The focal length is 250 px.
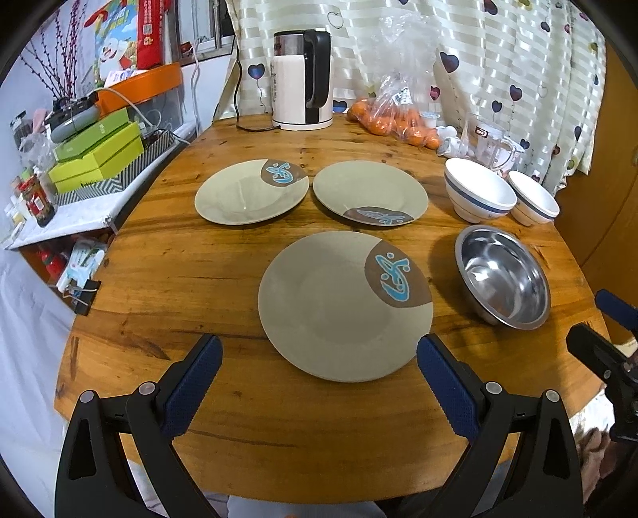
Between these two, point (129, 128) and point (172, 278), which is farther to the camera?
point (129, 128)

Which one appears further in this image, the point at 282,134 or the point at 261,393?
the point at 282,134

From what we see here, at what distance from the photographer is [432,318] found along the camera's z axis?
18.9cm

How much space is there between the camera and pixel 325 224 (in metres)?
0.28

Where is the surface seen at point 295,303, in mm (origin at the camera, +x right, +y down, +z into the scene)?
(-18, 31, 207)

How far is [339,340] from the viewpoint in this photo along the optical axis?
0.615 ft

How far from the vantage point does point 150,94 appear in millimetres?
386

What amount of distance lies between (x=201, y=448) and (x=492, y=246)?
0.34 meters

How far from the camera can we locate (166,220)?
287 millimetres

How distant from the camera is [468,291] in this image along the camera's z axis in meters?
0.18

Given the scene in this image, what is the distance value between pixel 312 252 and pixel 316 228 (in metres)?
0.05

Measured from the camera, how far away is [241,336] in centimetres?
19.3

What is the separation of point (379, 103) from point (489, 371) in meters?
0.52

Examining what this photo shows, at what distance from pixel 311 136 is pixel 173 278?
1.282 feet

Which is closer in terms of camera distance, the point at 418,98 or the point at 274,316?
the point at 274,316

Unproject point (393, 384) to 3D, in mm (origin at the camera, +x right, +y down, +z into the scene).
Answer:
(59, 91, 168)

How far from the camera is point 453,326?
0.20m

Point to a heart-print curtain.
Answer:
[518,60]

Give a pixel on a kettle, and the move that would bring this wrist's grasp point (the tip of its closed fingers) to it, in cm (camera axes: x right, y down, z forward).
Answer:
(302, 80), offset (-3.0, -41.3, 25.9)

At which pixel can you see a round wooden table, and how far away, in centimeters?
[168, 279], 22.7 centimeters
